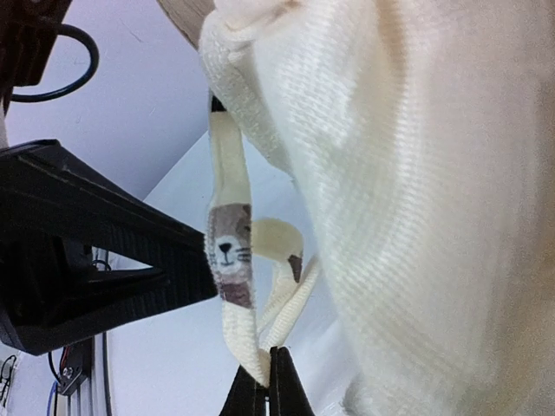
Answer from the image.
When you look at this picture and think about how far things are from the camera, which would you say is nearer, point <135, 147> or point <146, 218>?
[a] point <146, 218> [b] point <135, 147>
a

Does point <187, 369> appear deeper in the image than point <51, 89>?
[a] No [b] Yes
a

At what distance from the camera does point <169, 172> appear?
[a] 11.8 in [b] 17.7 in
b

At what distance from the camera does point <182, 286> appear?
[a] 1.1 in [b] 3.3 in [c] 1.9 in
b

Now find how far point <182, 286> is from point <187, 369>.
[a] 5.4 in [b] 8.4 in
a

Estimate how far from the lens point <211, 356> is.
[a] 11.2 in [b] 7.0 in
b

